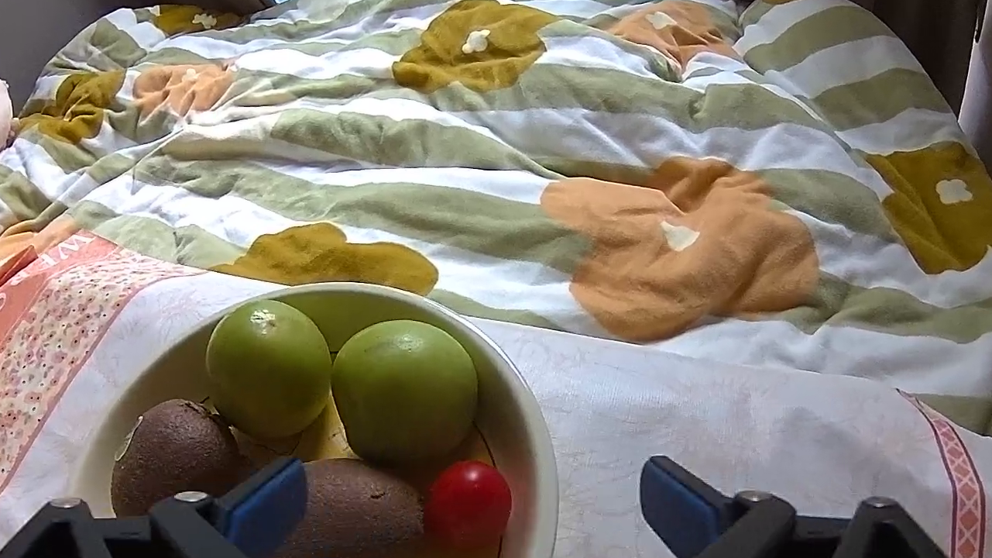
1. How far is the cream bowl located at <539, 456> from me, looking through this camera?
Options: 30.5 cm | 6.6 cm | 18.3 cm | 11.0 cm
18.3 cm
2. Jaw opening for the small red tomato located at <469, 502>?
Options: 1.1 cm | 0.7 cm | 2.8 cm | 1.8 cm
2.8 cm
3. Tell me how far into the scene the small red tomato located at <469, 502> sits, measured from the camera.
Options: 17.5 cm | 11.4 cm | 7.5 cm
17.5 cm
